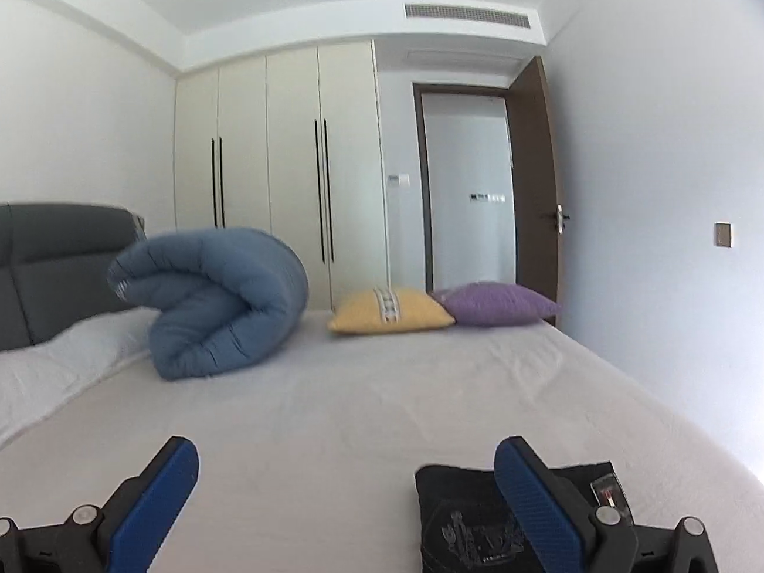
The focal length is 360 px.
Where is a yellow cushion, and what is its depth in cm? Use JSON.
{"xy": [375, 311], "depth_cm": 115.3}
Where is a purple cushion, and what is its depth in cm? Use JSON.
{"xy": [483, 304], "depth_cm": 109.0}
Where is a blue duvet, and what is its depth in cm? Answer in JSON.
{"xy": [228, 293], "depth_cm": 93.4}
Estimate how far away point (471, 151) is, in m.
3.04
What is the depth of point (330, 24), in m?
1.77
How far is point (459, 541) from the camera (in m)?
0.29
